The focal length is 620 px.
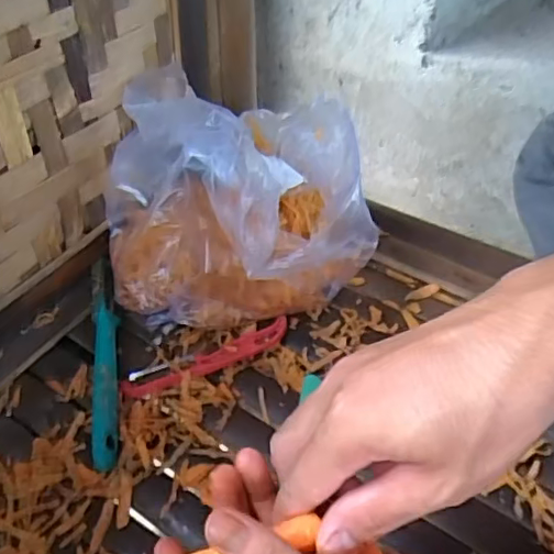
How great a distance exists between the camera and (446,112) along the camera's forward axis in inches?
38.25

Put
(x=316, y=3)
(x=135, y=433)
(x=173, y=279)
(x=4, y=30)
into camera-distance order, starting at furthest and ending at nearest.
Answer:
(x=316, y=3)
(x=173, y=279)
(x=135, y=433)
(x=4, y=30)

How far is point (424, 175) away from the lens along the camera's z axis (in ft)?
3.618

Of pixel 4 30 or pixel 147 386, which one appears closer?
pixel 4 30

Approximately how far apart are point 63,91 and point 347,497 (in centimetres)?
32.4

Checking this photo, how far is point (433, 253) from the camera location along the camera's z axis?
558 millimetres

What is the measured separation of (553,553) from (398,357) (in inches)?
8.06

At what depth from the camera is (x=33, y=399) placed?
0.450 metres

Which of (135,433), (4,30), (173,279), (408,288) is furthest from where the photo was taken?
(408,288)

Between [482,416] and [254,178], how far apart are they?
243mm

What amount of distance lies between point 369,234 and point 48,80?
25.8 centimetres

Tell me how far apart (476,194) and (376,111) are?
22.0cm

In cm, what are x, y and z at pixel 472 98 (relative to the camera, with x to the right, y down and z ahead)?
(29.2, -27.1, 92.4)

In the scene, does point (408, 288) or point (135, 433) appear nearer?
point (135, 433)

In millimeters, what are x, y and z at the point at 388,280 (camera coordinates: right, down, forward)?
(95, 1, 544)

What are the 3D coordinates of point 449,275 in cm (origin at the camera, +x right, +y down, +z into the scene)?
(14.4, -0.4, 53.6)

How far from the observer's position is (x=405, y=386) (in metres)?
0.253

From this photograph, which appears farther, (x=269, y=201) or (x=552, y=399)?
(x=269, y=201)

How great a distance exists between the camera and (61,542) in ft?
1.279

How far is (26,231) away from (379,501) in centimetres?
31.8

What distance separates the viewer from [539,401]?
0.803 feet

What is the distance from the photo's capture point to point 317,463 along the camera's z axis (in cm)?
26.6

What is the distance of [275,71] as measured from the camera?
1193 millimetres
